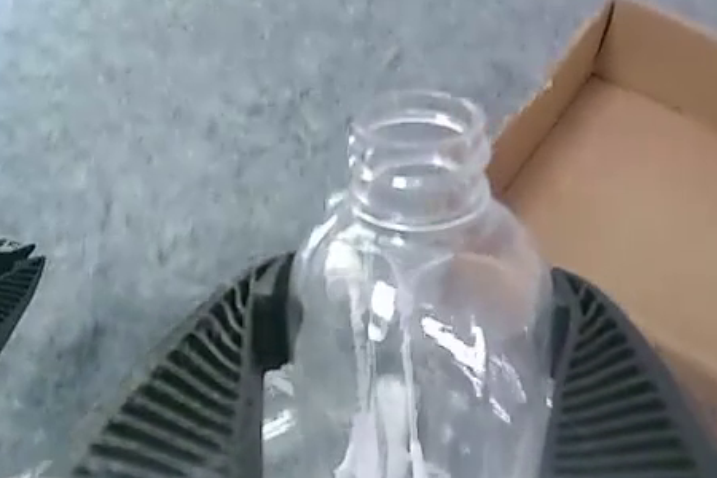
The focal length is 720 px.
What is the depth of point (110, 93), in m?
0.374
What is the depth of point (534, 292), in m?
0.117
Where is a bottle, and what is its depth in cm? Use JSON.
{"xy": [402, 380], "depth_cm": 11.4}
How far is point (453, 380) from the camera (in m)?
0.113
